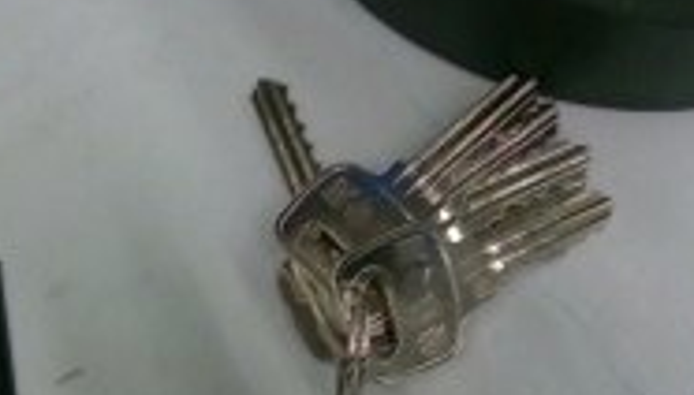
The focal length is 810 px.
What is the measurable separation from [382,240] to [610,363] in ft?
0.143

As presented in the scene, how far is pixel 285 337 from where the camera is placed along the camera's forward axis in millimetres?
134

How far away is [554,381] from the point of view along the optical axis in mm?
134

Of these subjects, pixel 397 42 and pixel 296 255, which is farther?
pixel 397 42

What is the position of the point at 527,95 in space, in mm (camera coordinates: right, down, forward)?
(31, -17, 145)

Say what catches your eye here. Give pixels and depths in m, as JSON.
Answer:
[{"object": "black oval tray", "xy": [677, 27], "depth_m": 0.124}]

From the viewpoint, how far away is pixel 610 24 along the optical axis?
126 mm

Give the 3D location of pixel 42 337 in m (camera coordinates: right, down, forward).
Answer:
(-0.052, 0.024, 0.132)

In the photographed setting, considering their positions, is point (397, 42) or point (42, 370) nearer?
point (42, 370)

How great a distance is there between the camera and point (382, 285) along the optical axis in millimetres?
127

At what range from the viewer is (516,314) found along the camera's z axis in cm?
13.7

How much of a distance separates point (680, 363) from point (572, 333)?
18 millimetres

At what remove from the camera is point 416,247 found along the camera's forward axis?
12.9cm

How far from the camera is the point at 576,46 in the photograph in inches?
5.24

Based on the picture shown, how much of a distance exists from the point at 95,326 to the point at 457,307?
0.060 meters

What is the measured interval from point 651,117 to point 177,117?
84 mm

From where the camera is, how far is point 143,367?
0.430 feet
